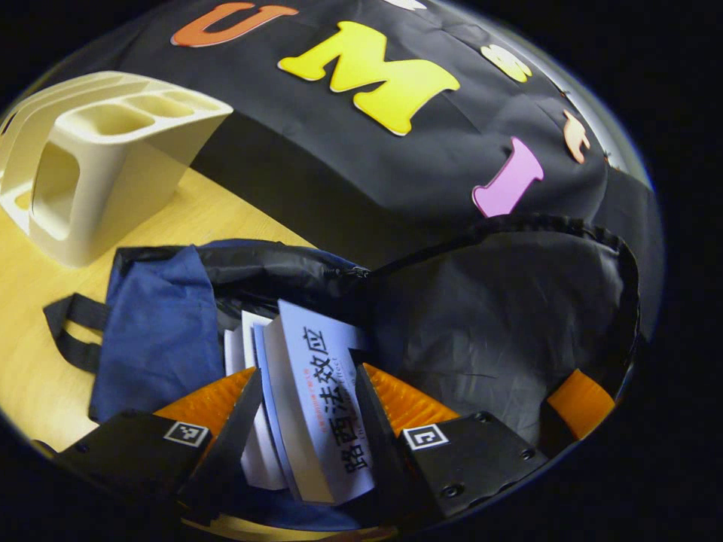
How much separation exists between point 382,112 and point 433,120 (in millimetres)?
126

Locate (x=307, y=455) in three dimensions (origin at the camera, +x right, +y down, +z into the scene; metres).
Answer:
(-0.021, 0.110, 0.087)

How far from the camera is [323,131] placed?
0.414 meters

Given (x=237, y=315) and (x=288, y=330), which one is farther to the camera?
(x=237, y=315)

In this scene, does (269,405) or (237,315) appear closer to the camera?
(269,405)

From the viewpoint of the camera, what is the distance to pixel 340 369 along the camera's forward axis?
0.147 m

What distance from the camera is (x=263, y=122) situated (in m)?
0.370

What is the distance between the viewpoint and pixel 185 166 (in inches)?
8.67

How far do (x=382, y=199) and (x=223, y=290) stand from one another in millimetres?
397

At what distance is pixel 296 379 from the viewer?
11.5 cm

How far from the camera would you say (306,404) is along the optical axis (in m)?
0.105

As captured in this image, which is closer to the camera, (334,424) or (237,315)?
(334,424)

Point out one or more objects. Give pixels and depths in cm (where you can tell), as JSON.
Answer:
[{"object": "cream bookshelf", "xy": [93, 158]}, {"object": "white-covered book", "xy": [322, 399], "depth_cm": 11.6}, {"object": "wooden table", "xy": [2, 286]}, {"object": "blue schoolbag", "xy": [160, 331], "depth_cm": 11.7}]

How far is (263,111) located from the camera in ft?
1.174

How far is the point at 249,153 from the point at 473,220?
527 mm

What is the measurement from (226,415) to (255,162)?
1.643 feet

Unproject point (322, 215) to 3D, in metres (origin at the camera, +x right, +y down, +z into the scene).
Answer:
(-0.082, -0.138, 0.505)

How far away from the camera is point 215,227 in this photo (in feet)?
1.018
